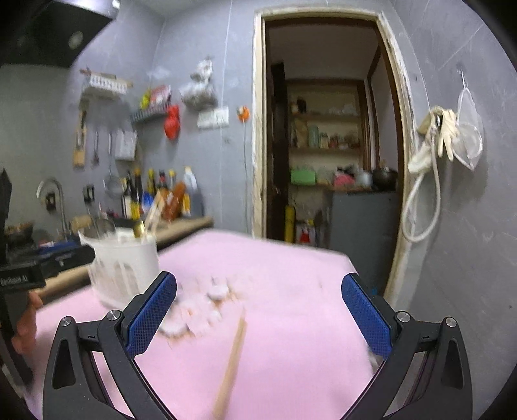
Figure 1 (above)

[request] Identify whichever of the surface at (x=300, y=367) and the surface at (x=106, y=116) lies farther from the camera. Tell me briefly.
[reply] Farther: the surface at (x=106, y=116)
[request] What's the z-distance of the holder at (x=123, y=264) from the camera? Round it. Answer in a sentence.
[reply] It's roughly 22 centimetres from the lens.
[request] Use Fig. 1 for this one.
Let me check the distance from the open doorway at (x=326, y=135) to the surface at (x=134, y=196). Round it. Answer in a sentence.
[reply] I'd say 190 centimetres.
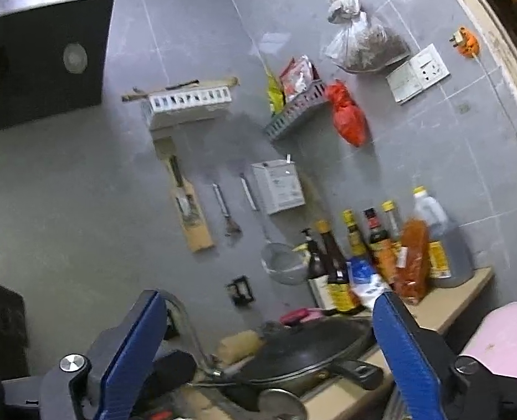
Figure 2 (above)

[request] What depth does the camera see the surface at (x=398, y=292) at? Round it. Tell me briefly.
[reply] About 77 centimetres from the camera.
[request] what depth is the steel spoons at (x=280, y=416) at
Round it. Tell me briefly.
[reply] Approximately 24 centimetres.
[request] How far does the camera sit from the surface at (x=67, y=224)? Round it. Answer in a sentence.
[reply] Its depth is about 81 centimetres.
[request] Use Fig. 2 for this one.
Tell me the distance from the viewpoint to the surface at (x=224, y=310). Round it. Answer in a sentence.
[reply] It's 93 centimetres away.
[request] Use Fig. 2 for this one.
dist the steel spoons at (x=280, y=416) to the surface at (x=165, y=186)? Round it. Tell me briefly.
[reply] Best guess: 80 centimetres.
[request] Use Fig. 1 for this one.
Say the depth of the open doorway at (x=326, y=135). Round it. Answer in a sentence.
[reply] The open doorway at (x=326, y=135) sits about 193 centimetres away.
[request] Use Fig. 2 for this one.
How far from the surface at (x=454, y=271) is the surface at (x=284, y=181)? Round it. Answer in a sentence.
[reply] It's about 56 centimetres.
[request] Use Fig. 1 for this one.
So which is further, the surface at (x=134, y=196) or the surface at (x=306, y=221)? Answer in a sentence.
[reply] That would be the surface at (x=306, y=221).
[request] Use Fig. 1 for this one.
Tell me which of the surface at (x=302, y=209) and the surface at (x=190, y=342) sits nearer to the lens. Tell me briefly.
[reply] The surface at (x=190, y=342), by the look of it.
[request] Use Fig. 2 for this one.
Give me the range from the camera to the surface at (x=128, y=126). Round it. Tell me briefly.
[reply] Roughly 95 centimetres.
